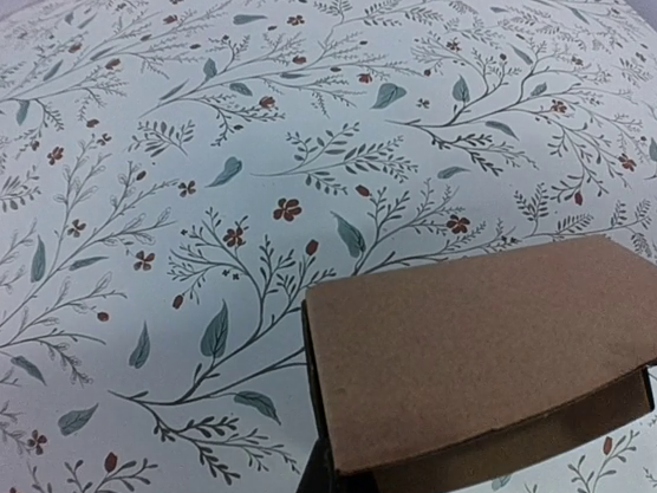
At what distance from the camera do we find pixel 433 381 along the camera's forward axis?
0.266 feet

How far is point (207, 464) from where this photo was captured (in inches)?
7.08

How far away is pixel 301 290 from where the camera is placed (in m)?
0.221

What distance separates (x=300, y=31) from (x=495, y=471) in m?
0.344

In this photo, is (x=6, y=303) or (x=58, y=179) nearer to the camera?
(x=6, y=303)

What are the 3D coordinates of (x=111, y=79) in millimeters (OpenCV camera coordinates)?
(-190, -146, 297)

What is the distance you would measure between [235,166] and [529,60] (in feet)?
0.917

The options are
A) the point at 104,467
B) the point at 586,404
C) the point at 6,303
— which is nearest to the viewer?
the point at 586,404

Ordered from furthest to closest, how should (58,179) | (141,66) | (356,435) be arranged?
(141,66) > (58,179) > (356,435)

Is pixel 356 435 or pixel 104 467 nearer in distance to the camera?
pixel 356 435

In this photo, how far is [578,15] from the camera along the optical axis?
0.362 meters

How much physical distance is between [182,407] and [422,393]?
158mm

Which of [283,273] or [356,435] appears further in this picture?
[283,273]

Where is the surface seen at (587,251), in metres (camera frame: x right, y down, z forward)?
(0.084, 0.001, 0.112)

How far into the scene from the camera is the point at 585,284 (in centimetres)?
9.9

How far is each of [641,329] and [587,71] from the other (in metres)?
0.351

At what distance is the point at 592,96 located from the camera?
29.9 cm

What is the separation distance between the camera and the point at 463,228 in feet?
0.779

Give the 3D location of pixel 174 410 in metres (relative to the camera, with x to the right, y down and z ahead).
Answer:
(-0.082, 0.087, 0.191)

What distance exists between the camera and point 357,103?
28.0cm

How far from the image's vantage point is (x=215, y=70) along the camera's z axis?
29.6 cm

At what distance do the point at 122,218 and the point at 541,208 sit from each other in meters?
0.279

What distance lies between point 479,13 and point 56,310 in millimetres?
445
